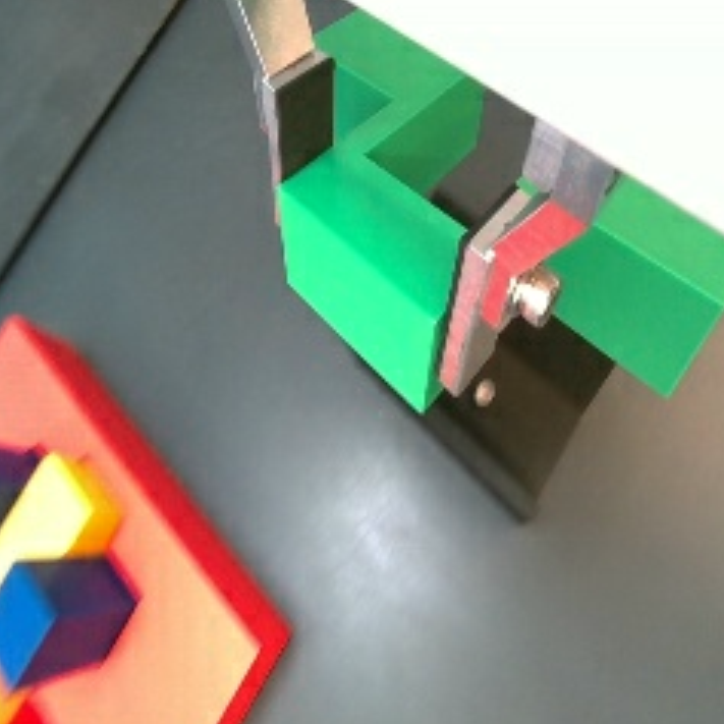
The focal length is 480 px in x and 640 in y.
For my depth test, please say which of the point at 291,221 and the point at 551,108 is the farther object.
point at 291,221
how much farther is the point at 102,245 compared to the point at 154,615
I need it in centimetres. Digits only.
12.3
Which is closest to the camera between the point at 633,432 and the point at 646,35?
point at 646,35
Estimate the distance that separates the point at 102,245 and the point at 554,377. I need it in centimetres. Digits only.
33.4
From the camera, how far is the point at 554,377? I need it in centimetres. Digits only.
27.2
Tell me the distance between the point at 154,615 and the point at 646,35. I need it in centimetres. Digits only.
26.6
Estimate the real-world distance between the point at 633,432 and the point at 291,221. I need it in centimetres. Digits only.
21.5
